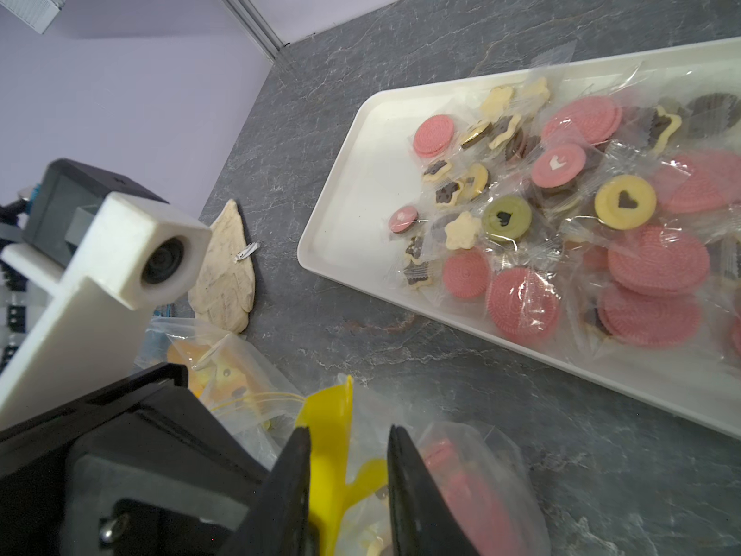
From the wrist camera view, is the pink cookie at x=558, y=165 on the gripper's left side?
no
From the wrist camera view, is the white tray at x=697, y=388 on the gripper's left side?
no
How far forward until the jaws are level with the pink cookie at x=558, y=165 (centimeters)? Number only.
15.1
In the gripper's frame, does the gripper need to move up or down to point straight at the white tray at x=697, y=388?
down
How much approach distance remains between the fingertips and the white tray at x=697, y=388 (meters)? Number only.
0.063
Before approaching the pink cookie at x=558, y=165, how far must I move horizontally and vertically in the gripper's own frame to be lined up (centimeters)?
13.9 right, then 5.4 up
